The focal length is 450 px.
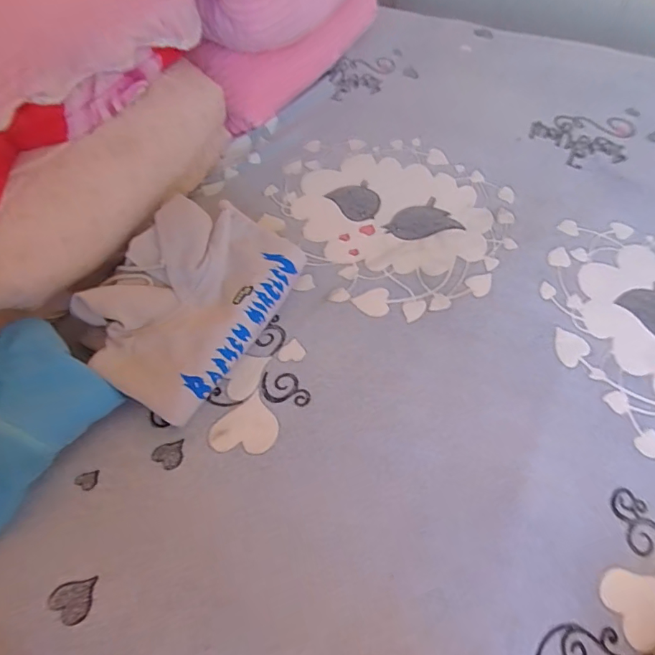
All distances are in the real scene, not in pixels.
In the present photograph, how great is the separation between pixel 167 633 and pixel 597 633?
0.508 meters

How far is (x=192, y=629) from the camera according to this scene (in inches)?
21.61

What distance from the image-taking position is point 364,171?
3.207ft

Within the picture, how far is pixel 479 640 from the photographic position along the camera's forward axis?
523 mm

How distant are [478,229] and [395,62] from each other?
0.623 meters

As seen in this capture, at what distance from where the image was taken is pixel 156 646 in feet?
1.772

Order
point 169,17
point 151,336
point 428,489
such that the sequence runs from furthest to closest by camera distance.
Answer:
point 169,17 > point 151,336 > point 428,489

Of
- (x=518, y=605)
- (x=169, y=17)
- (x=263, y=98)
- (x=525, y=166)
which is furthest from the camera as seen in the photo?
(x=263, y=98)

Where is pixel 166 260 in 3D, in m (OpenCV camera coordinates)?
(-0.263, -0.110, 0.746)

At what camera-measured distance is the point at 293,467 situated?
2.145 feet

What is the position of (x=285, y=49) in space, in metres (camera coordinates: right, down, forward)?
(-0.093, -0.613, 0.989)

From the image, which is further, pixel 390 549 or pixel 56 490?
pixel 56 490

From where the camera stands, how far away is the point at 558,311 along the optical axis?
2.487 feet

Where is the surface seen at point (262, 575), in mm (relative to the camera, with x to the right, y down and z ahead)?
(-82, 315, 580)

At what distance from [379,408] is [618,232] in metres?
0.588

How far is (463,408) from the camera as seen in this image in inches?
26.55

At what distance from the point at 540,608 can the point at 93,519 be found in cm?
58.6

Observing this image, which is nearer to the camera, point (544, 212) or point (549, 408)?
point (549, 408)

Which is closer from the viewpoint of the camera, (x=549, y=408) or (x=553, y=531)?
(x=553, y=531)

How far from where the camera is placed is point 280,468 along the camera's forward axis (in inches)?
25.79

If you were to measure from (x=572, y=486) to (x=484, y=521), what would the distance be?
0.135 meters

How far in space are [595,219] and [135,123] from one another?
87.2cm

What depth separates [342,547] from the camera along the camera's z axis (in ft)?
1.945
